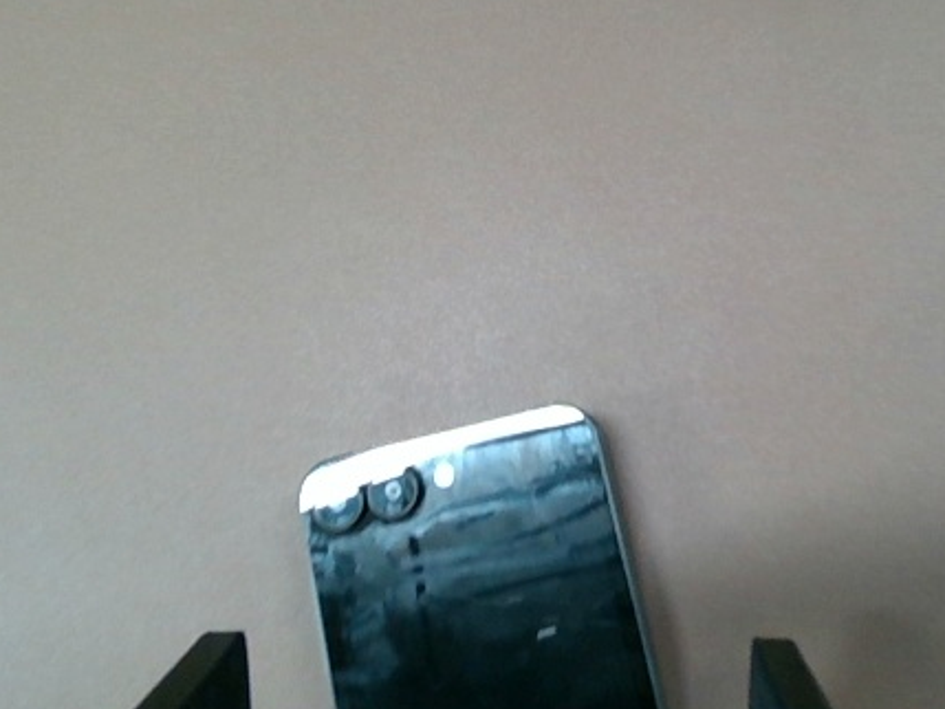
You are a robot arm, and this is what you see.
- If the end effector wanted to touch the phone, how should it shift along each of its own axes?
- The move is 5mm left, 16mm down and 28mm forward.
